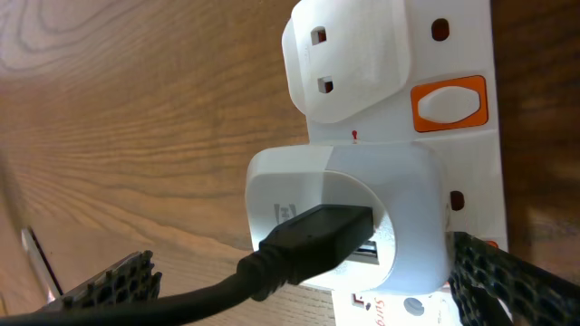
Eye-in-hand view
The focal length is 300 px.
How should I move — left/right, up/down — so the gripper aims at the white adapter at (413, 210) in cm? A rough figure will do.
I'd say 3cm right and 3cm up.
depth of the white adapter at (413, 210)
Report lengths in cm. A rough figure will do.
8cm.
